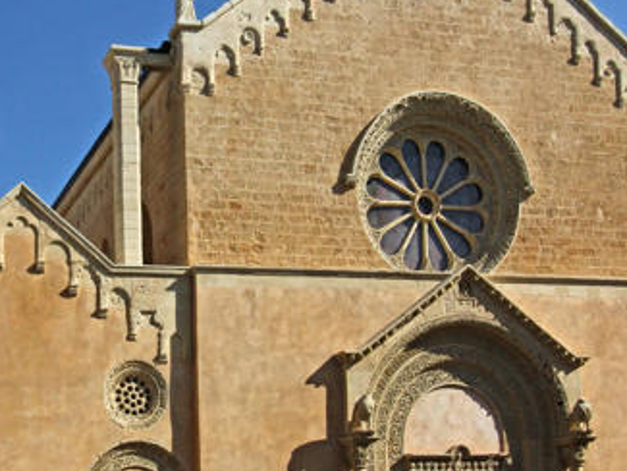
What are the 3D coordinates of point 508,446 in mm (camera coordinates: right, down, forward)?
(3281, 3581, 27643)

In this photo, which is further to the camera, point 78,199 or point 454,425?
point 78,199

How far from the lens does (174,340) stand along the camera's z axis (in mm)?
25668

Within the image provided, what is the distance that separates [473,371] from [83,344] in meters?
6.80

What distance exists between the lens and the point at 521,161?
28.4 m

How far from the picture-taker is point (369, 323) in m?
26.9

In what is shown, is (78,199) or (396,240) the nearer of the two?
(396,240)

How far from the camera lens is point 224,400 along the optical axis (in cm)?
2559

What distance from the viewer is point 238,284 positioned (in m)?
26.0

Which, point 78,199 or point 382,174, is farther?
point 78,199

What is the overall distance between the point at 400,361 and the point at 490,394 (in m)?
1.92

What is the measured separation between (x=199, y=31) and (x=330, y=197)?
11.5ft

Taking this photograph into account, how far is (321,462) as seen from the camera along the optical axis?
26098 millimetres

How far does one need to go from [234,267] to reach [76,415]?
3.52 metres

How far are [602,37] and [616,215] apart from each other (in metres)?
3.22

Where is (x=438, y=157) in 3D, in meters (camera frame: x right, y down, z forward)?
(2.17, -1.36, 28.61)

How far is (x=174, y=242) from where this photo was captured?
26497 mm

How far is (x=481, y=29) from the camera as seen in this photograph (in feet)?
94.2

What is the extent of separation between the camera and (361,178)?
27326mm

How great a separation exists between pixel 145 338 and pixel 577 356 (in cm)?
750

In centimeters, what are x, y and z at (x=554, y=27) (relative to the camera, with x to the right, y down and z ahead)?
(424, -367, 2932)
